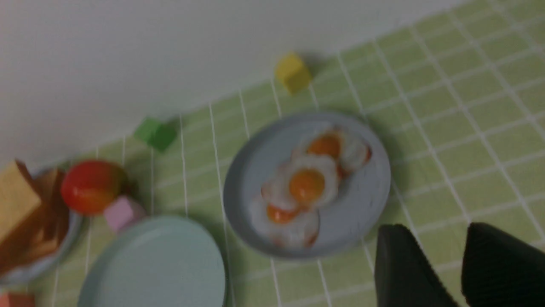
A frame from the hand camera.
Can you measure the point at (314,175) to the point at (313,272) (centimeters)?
10.9 cm
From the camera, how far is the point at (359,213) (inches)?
16.2 in
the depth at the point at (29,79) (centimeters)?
51.7 cm
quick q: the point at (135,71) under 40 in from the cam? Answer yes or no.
yes
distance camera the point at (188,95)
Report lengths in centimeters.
58.1 cm
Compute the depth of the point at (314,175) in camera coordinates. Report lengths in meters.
0.446 m
